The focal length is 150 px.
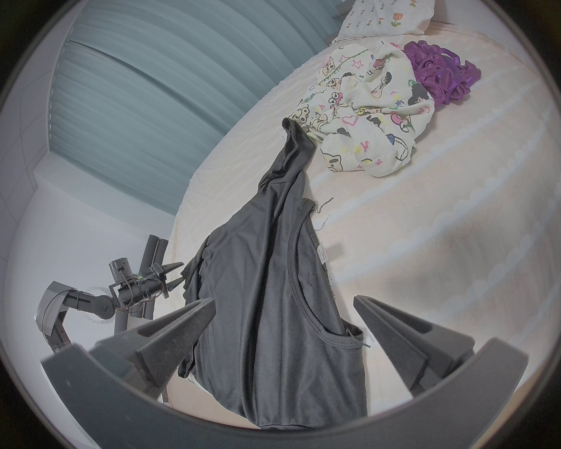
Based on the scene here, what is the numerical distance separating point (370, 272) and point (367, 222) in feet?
0.193

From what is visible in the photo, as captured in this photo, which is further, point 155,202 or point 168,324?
point 155,202

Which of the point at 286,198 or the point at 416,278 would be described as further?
the point at 286,198

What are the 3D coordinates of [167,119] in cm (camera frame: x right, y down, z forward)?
(-110.7, -104.1, 108.3)

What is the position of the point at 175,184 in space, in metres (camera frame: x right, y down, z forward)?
(-1.427, -0.553, 1.782)

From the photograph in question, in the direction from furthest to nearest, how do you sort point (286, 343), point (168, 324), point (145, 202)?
point (145, 202)
point (286, 343)
point (168, 324)

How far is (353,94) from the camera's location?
6.66 inches

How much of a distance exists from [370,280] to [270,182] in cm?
24.4

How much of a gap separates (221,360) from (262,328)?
14.4 centimetres

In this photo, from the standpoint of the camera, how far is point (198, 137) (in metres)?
1.314

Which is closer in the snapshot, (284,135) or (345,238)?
(345,238)

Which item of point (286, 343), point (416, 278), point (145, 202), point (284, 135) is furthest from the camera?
point (145, 202)

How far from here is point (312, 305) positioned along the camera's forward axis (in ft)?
0.565

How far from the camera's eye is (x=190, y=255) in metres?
0.531

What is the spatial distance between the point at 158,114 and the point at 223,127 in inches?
27.52

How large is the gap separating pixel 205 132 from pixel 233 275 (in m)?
1.580

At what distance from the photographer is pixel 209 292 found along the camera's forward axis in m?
0.333

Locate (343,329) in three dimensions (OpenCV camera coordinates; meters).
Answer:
(0.066, 0.108, 0.131)

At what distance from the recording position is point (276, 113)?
51.3 centimetres

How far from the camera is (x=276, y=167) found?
0.935ft

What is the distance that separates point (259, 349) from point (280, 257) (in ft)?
0.482

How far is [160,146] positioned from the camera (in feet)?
4.239

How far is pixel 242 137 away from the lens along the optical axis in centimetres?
68.0
